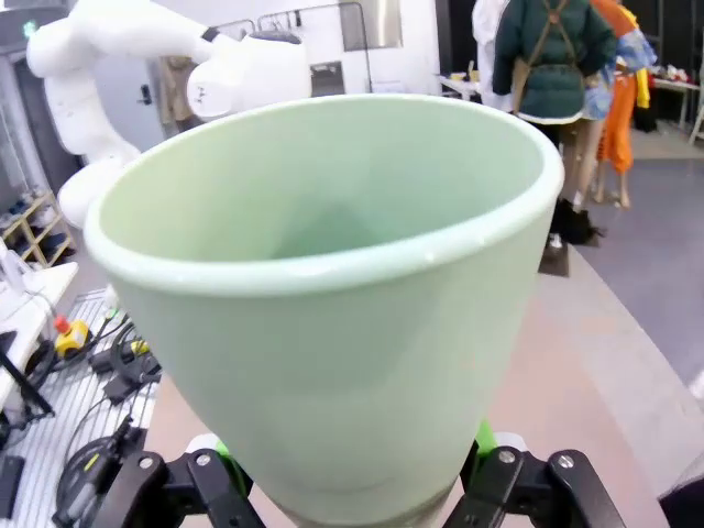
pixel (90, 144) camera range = 0.66 m.
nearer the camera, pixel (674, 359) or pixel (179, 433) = Pixel (179, 433).
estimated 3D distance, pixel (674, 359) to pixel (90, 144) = 2.15 m.
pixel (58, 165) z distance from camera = 3.91 m.
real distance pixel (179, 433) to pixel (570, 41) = 1.91 m.
